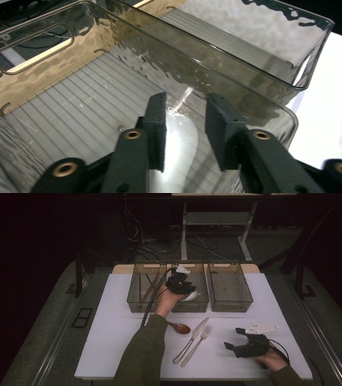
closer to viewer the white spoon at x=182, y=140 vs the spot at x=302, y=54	the white spoon at x=182, y=140
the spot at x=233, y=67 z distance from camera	166 millimetres
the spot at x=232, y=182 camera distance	169 millimetres
